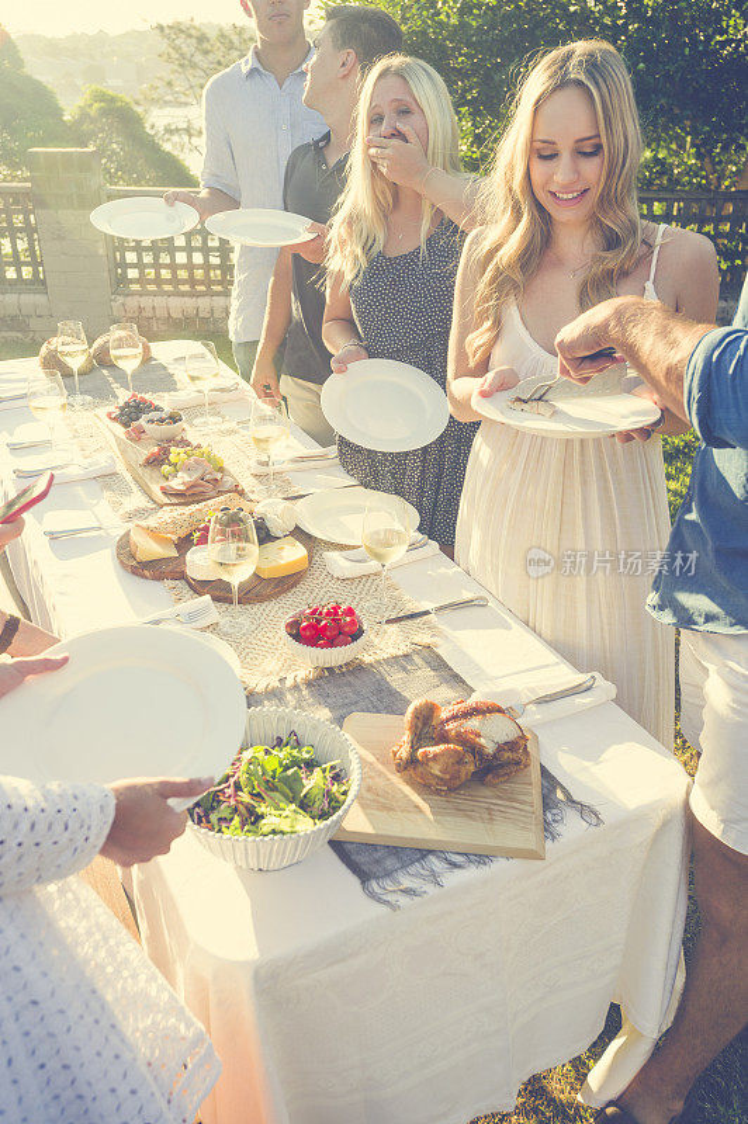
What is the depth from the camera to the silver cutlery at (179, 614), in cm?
202.0
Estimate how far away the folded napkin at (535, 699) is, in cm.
177.0
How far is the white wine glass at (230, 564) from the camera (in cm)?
184.8
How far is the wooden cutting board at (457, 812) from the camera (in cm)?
147.0
